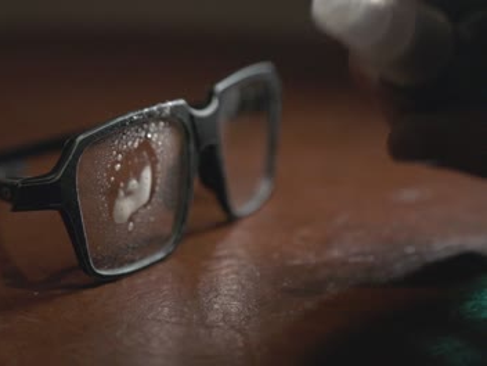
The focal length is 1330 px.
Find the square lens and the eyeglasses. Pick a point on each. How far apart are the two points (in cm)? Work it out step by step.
Square lens: pixel (133, 193), depth ≈ 34.8 cm
Eyeglasses: pixel (144, 171), depth ≈ 35.0 cm
Difference in the image plane ≈ 0.6 cm
Depth difference = 35.0 - 34.8 = 0.2 cm
Straight-line distance = sqrt(difference in the image plane^2 + depth difference^2) = sqrt(0.6^2 + 0.2^2) = 0.6 cm
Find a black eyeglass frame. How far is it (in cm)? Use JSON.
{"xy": [75, 146], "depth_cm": 33.1}
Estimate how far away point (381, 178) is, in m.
0.43
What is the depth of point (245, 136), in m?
0.49
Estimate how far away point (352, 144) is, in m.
0.48
